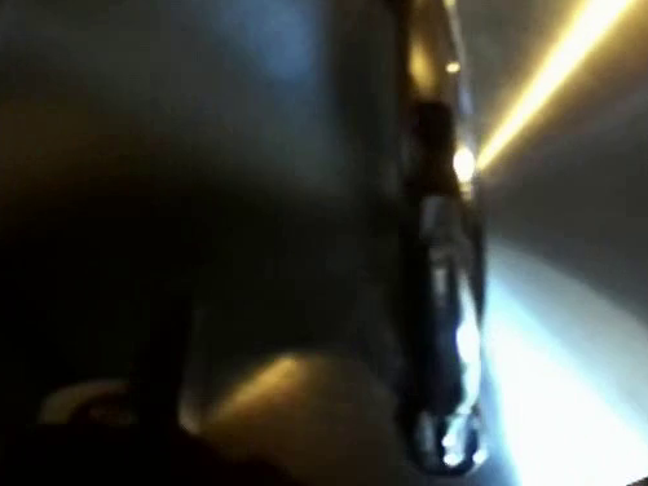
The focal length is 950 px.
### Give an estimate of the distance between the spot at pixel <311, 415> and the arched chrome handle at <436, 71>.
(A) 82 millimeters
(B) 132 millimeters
(A) 82 millimeters

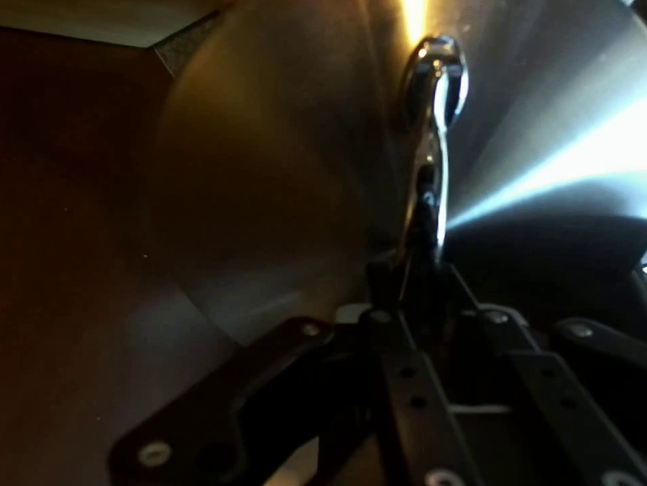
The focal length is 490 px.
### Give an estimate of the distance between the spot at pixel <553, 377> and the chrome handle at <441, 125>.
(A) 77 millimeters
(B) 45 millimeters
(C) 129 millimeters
(A) 77 millimeters

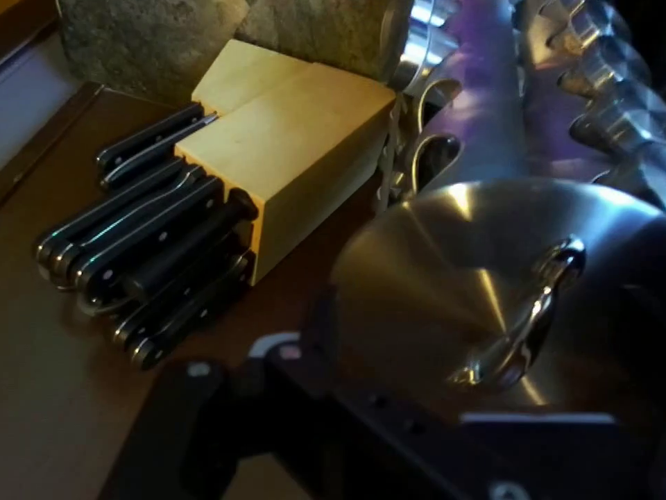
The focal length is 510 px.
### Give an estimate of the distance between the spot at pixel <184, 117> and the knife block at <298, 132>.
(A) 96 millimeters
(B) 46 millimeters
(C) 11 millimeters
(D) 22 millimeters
(A) 96 millimeters

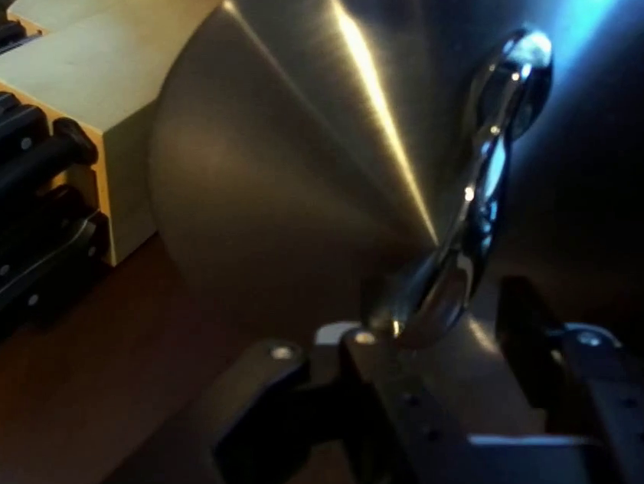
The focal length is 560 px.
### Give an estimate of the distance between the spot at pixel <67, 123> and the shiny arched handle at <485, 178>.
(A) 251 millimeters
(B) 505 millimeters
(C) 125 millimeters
(A) 251 millimeters

